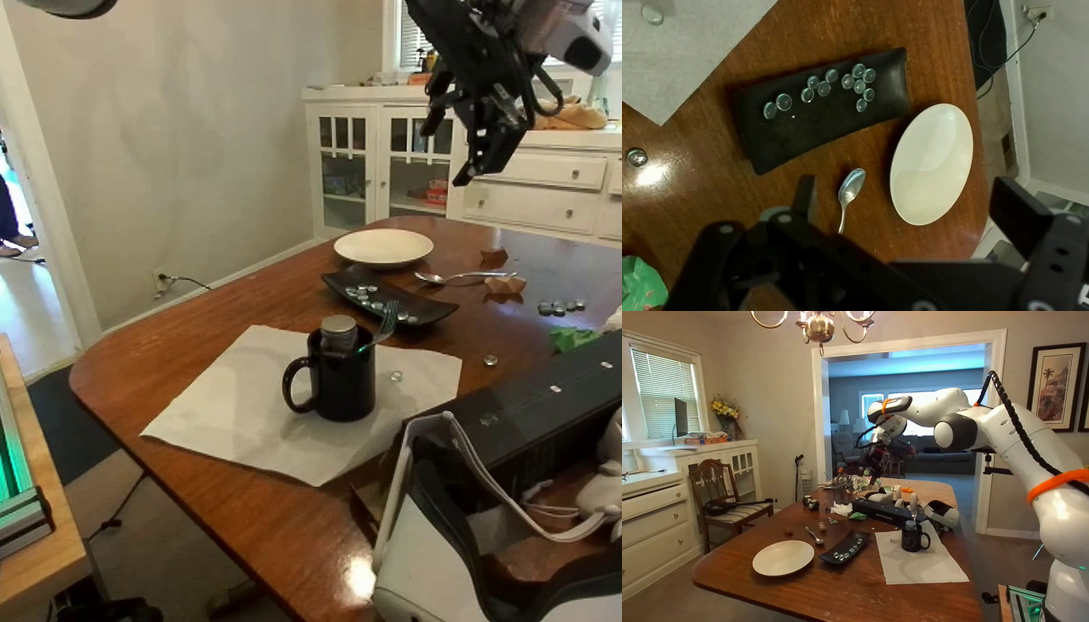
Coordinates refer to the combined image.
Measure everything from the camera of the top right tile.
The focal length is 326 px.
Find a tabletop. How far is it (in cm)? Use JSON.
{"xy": [705, 169], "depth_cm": 37.0}
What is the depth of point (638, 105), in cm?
31.6
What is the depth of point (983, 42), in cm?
187.0
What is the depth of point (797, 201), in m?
0.130
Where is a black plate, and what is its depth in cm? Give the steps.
Pixel: (820, 120)
Endpoints: (813, 68), (838, 138)
Size in the image = √((838 - 813)² + (138 - 68)²) = 74 px
Real size ≈ 10.0 cm
Distance from the camera = focal length · real size / size in the image = 326 · 10.0 / 74 = 44.1 cm
